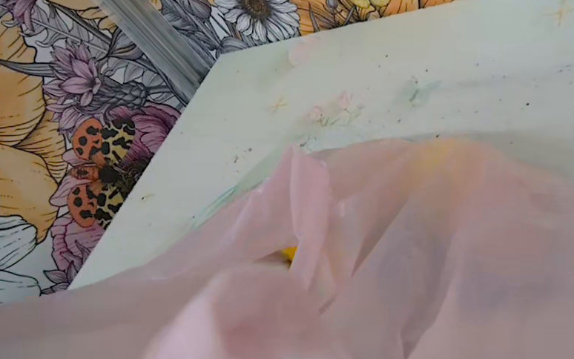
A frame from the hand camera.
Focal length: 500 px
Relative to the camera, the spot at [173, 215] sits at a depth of 60.9cm.
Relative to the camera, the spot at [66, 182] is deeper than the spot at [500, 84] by 32.2cm.
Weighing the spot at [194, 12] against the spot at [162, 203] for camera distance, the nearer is the spot at [162, 203].
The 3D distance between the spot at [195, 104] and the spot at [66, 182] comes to 18.8cm.
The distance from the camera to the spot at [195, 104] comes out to 75.0cm.
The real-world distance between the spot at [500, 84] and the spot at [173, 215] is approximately 38.6cm.
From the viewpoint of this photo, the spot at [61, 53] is 72.8cm away.
